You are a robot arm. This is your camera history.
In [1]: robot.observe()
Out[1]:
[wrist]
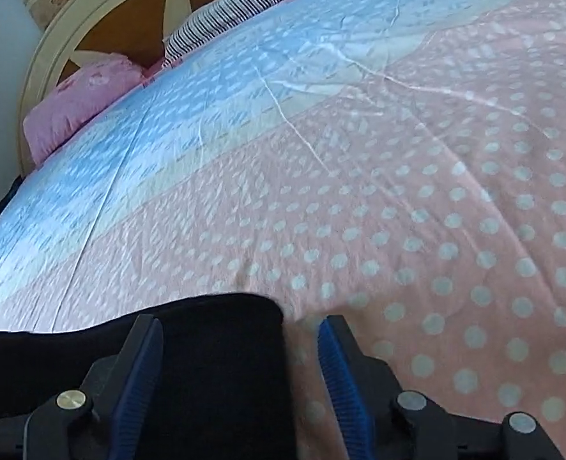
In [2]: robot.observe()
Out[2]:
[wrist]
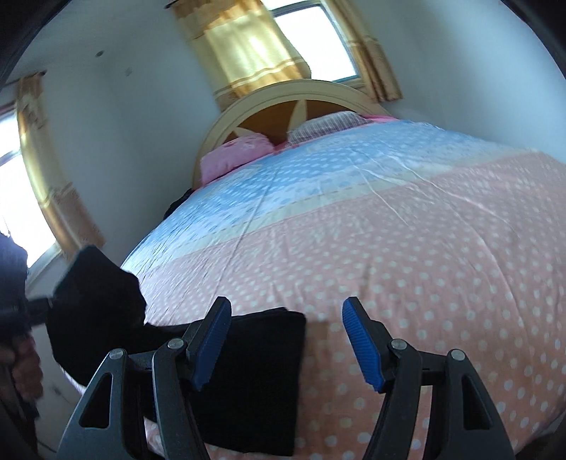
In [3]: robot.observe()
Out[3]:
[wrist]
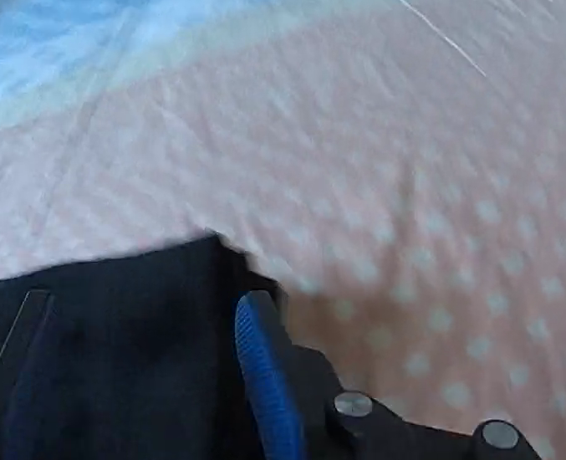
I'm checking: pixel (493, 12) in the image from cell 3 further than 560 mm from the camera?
no
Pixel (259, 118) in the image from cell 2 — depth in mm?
1629 mm
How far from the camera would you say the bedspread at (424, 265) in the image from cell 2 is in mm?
196 mm
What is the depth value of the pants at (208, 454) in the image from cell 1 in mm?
154 mm
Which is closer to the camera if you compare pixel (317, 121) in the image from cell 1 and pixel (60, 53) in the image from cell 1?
pixel (317, 121) in the image from cell 1
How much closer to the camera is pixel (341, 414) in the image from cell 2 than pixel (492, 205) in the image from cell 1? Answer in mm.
58 mm
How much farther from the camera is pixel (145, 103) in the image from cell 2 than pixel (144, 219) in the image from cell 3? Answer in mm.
1251 mm
